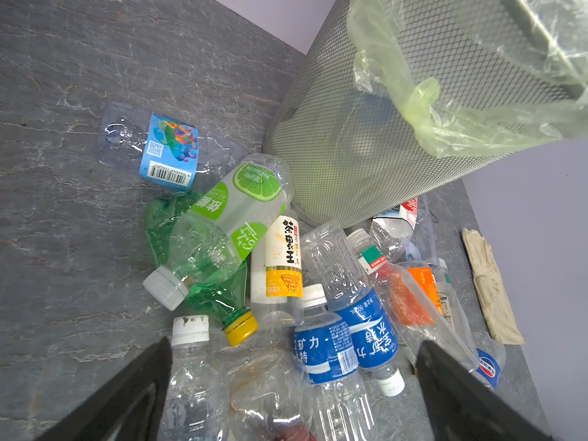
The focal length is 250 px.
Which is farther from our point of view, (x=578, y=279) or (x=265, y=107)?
(x=578, y=279)

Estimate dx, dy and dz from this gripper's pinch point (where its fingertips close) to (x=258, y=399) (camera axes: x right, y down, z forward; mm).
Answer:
(-33, 123, 163)

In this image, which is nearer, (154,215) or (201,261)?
(201,261)

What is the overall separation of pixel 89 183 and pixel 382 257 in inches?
14.44

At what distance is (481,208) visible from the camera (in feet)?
2.56

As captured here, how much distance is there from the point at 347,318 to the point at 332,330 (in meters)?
0.04

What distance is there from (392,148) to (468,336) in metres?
0.33

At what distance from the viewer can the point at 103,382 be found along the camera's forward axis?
20.1 cm

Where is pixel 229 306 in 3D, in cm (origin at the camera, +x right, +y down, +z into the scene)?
(-6.1, 7.6, 23.5)

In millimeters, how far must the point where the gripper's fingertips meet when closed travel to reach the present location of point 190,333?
150

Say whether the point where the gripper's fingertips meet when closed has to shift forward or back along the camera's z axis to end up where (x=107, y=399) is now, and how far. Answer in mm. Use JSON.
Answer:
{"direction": "back", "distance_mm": 28}

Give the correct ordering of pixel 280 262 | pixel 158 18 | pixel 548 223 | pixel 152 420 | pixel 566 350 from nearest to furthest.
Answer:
pixel 152 420, pixel 280 262, pixel 158 18, pixel 566 350, pixel 548 223

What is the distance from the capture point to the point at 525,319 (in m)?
0.63

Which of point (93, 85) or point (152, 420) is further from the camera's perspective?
point (93, 85)

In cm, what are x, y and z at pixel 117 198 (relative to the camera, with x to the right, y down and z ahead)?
(-18.5, -2.1, 25.4)

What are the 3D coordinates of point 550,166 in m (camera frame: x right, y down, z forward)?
(0.669, -0.133, 0.664)

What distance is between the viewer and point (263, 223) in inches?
9.39

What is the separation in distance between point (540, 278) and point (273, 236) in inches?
28.95

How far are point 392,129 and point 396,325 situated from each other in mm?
287

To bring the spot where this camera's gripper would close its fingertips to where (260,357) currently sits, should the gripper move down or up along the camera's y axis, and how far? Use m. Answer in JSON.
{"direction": "down", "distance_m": 0.090}

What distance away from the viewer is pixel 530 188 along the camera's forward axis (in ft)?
2.26

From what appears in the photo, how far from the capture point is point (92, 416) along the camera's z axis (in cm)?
6.1

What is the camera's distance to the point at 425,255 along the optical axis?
0.43 metres

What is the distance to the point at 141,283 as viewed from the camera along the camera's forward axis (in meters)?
0.24

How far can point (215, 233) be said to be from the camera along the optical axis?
20.1cm

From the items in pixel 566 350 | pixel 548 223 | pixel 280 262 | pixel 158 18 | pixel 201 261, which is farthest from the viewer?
pixel 548 223

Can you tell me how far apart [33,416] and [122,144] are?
0.673ft
